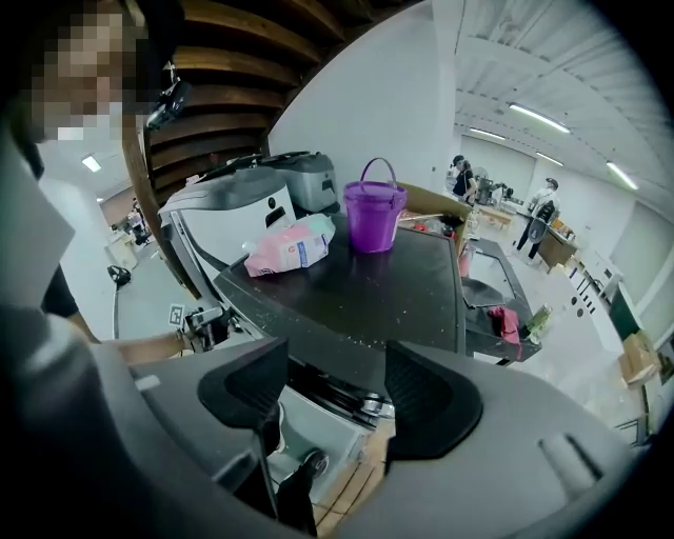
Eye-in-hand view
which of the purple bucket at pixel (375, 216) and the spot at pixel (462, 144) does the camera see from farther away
The spot at pixel (462, 144)

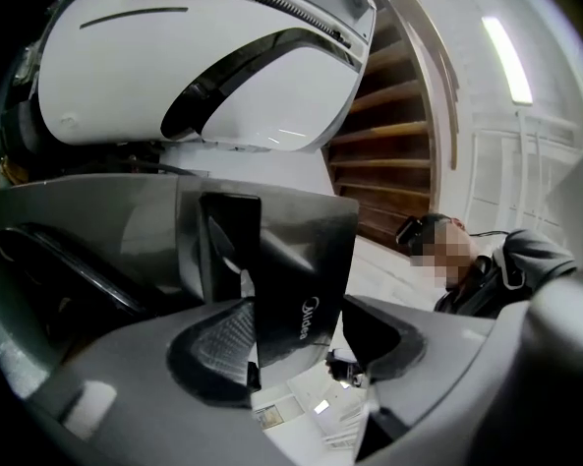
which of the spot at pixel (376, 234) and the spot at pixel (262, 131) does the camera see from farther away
The spot at pixel (376, 234)

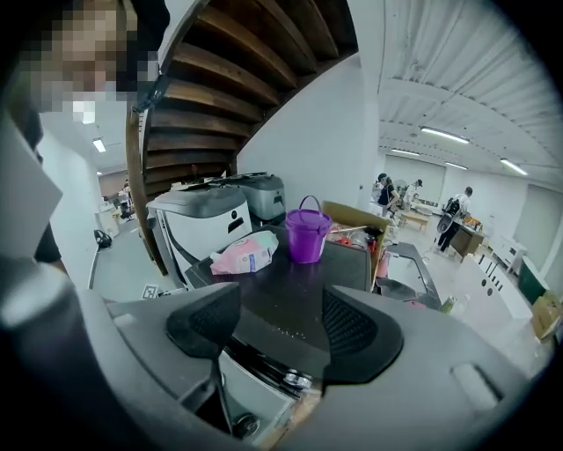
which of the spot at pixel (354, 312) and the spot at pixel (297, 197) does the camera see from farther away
The spot at pixel (297, 197)

